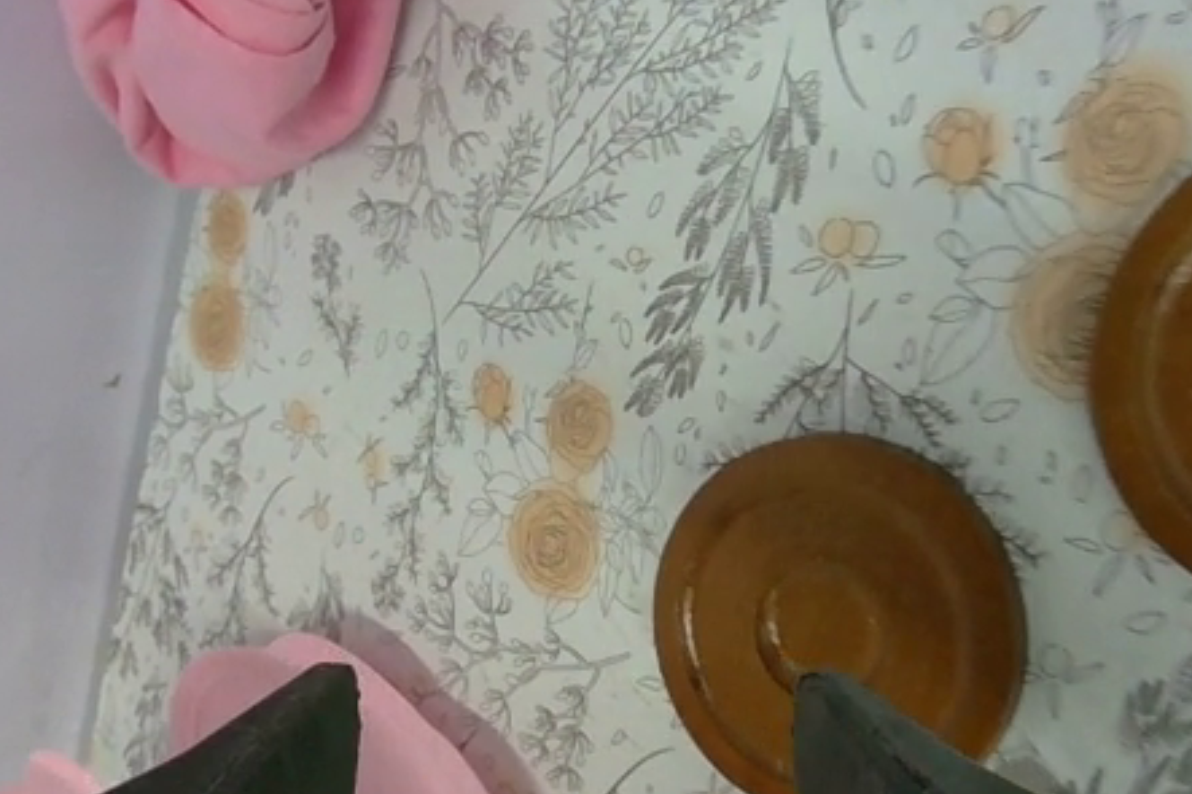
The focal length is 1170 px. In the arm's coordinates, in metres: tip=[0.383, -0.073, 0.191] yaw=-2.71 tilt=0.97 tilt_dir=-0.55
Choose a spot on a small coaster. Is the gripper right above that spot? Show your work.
Small coaster: at (840, 609)
Spot straight below the gripper: (1046, 560)
Offset right in the picture ~ -0.054 m
Offset up in the picture ~ -0.016 m
Picture right, in the arm's axes = (cos(yaw), sin(yaw)) = (cos(-2.71), sin(-2.71)) = (-0.908, -0.418)
Picture up, in the arm's axes = (-sin(yaw), cos(yaw)) = (0.418, -0.908)
Move = offset right * picture right + offset up * picture up = -0.054 * (-0.908, -0.418) + (-0.016) * (0.418, -0.908) = (0.042, 0.037) m
New position = tip + move = (0.383, -0.073) + (0.042, 0.037) = (0.425, -0.036) m
Length of the move = sqrt(0.042**2 + 0.037**2) = 0.056 m
Lined up (within 0.02 m)? 0.056 >= 0.02, so no
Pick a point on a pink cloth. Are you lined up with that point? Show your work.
Pink cloth: at (238, 20)
Spot straight below the gripper: (1046, 560)
Offset right in the picture ~ -0.224 m
Offset up in the picture ~ 0.159 m
Picture right, in the arm's axes = (cos(yaw), sin(yaw)) = (cos(-2.71), sin(-2.71)) = (-0.908, -0.418)
Picture up, in the arm's axes = (-sin(yaw), cos(yaw)) = (0.418, -0.908)
Move = offset right * picture right + offset up * picture up = -0.224 * (-0.908, -0.418) + 0.159 * (0.418, -0.908) = (0.270, -0.051) m
New position = tip + move = (0.383, -0.073) + (0.270, -0.051) = (0.653, -0.124) m
Length of the move = sqrt(0.270**2 + (-0.051)**2) = 0.275 m
Lined up (within 0.02 m)? 0.275 >= 0.02, so no
